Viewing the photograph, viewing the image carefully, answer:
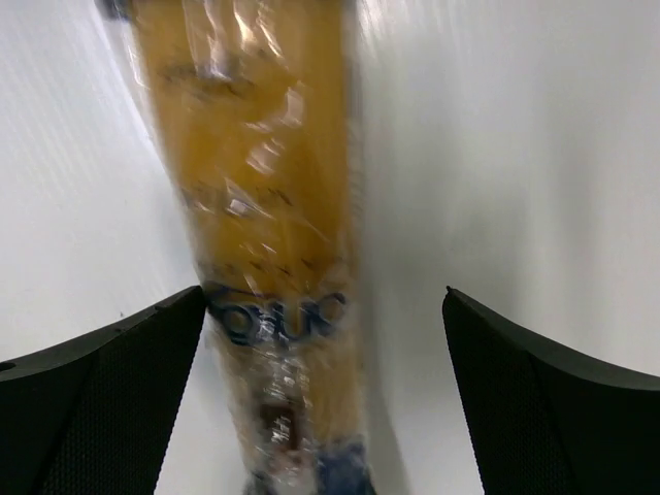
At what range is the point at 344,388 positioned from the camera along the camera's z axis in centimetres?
15.2

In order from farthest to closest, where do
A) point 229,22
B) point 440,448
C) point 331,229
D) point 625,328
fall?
point 440,448
point 625,328
point 331,229
point 229,22

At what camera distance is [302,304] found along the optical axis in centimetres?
13.1

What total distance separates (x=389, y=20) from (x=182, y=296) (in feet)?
0.378

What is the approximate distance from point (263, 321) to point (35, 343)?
0.135 meters

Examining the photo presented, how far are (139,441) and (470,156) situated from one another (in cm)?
13.8

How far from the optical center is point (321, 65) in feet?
0.364

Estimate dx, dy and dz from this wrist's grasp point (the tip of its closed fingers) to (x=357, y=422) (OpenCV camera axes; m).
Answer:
(0.013, 0.053, 0.014)

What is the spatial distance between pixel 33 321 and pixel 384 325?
16.1cm

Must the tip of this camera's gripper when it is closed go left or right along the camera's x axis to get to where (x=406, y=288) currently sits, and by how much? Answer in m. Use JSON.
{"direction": "right", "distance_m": 0.034}

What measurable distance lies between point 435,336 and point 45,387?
5.72 inches

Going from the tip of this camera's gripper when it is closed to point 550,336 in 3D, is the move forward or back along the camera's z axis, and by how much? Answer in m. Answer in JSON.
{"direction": "forward", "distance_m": 0.028}

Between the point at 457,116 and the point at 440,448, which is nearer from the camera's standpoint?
the point at 457,116

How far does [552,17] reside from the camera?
131 millimetres

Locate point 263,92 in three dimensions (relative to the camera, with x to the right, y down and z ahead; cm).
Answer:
(-2.0, -4.1, 10.7)

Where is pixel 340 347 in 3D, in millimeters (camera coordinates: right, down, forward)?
(1, 37, 145)

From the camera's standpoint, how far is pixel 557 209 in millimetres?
156

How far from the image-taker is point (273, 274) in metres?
0.126

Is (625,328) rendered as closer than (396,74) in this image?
No

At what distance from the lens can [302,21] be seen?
4.11 inches

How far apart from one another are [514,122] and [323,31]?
0.253 ft

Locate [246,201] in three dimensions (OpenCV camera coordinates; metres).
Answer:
(-0.027, -0.012, 0.117)

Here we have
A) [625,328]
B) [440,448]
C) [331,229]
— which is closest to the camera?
[331,229]

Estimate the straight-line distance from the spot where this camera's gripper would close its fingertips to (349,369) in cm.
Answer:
3.0

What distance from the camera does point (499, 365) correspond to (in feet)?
0.331

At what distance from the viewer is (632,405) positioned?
0.181ft
